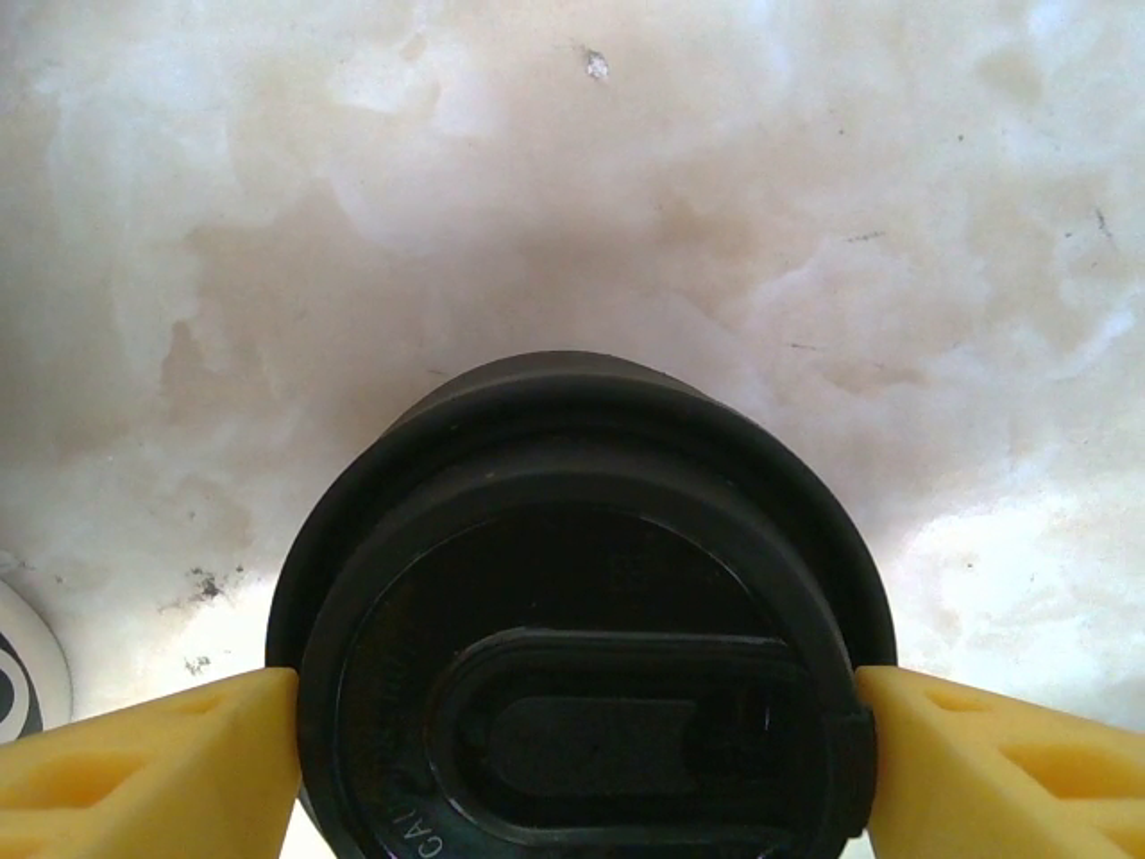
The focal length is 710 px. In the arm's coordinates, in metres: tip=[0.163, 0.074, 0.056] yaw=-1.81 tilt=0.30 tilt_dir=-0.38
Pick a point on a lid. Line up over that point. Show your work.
Lid: pixel (573, 573)
Spot straight below the gripper: (577, 703)
Gap right in the image ≈ -0.001 m
Gap up in the image ≈ 0.020 m
Image right, in the arm's axes = (cos(yaw), sin(yaw)) = (cos(-1.81), sin(-1.81)) = (-0.237, -0.972)
Image up, in the arm's axes = (-sin(yaw), cos(yaw)) = (0.972, -0.237)
Move = gap right × image right + gap up × image up = -0.001 × (-0.237, -0.972) + 0.020 × (0.972, -0.237) = (0.020, -0.004) m
Goal = tip + move = (0.163, 0.074) + (0.020, -0.004) = (0.183, 0.070) m
Distance to move = √(0.020² + (-0.004)²) = 0.02040 m
Lined up already (within 0.02 m)? 0.02040 ≥ 0.02, so no
